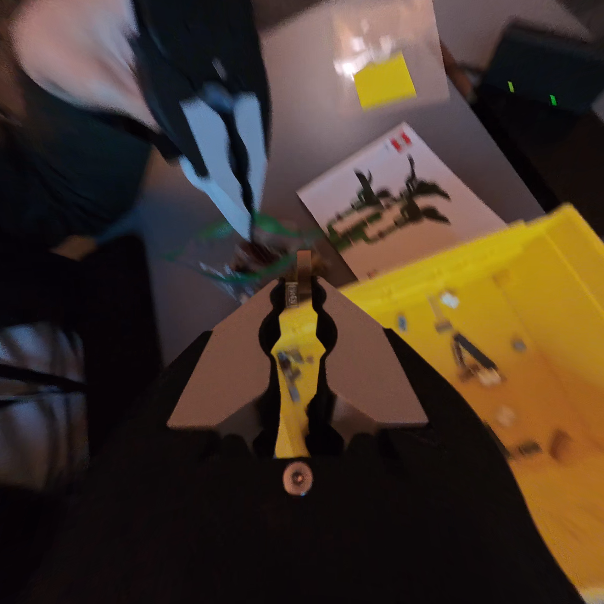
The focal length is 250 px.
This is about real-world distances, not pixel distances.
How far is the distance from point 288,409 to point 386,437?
0.217 meters

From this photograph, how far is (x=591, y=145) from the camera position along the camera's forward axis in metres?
0.301

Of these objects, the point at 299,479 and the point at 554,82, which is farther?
the point at 554,82

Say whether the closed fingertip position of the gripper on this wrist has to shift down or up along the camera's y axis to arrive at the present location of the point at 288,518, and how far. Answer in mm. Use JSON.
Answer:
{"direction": "down", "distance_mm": 52}

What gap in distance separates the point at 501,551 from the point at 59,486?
17.73 inches

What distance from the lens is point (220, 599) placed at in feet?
0.121

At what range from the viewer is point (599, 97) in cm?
31.3

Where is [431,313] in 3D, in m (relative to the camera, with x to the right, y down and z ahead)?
(0.145, 0.013, 0.284)

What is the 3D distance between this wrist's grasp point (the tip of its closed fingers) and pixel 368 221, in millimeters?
213

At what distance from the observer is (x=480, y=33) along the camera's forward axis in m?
0.366

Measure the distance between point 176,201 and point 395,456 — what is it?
0.435m

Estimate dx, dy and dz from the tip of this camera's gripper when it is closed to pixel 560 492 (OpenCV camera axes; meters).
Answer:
(0.212, 0.169, 0.053)

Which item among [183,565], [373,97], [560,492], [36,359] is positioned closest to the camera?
[183,565]

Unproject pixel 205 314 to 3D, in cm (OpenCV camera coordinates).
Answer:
(-12.7, 1.6, 33.3)

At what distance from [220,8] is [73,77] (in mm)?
105

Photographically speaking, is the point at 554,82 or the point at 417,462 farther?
the point at 554,82

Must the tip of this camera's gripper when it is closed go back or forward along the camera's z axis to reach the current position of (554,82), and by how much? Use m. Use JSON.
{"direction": "forward", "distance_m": 0.145}

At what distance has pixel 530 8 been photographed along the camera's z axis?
1.187 ft

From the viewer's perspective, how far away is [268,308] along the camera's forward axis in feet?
0.351

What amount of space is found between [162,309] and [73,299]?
0.122 m

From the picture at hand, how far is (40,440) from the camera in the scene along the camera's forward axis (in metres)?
0.289

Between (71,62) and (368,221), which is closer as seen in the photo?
(71,62)

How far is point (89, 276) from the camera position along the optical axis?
35.7cm

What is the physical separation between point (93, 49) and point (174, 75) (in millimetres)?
62

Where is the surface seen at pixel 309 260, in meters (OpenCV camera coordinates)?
(0.004, -0.023, 0.141)

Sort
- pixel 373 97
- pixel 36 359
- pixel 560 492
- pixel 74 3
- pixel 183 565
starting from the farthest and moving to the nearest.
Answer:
pixel 373 97 → pixel 36 359 → pixel 560 492 → pixel 74 3 → pixel 183 565

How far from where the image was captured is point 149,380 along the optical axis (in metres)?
0.306
